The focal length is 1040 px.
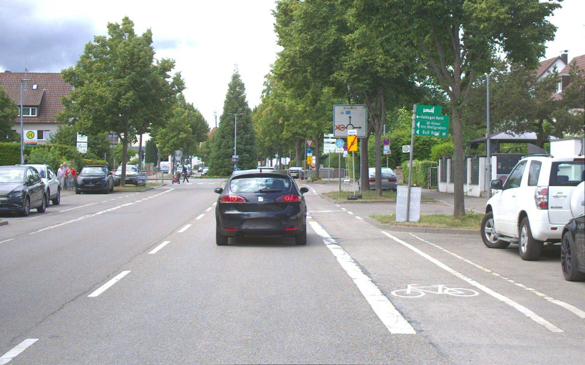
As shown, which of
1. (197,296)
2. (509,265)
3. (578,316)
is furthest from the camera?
(509,265)

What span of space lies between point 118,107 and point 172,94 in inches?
188

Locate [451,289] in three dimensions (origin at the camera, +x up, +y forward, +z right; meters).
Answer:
(-1.36, 12.87, 1.99)

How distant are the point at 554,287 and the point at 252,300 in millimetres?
3854

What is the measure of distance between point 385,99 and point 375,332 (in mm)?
36954

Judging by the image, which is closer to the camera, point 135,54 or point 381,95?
point 381,95

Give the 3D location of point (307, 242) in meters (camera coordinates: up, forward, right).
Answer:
(-1.17, 19.22, 0.31)

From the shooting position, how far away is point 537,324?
9.97 metres

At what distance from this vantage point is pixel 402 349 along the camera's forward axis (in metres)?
8.75

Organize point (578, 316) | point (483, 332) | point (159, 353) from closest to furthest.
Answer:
point (159, 353) < point (483, 332) < point (578, 316)

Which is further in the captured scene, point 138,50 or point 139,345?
point 138,50

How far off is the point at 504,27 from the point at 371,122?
24.0 m

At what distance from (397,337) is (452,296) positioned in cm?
306

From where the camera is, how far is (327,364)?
8.05 meters

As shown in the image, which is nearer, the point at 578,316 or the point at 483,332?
the point at 483,332

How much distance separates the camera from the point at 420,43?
85.1 feet

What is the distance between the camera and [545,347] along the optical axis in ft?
28.5

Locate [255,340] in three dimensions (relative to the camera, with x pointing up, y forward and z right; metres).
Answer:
(-1.40, 9.09, -0.31)

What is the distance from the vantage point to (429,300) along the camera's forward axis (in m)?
11.8

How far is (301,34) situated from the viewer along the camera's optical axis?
43.1 metres

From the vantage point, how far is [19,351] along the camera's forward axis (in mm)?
8579

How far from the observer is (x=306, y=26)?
43.0 metres

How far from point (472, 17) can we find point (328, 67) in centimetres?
1806
